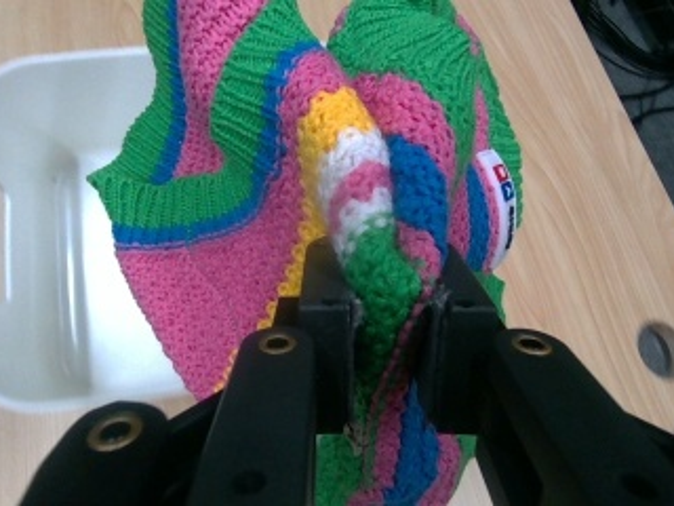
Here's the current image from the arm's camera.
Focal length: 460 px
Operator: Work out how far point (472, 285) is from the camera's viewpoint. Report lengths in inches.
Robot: 3.2
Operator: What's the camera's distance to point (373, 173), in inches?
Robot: 3.2
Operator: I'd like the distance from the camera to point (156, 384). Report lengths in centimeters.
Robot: 30.2
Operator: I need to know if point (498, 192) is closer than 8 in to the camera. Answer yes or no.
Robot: yes
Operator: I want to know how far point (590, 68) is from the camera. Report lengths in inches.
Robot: 19.6
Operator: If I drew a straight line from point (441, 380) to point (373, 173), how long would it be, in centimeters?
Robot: 3.8
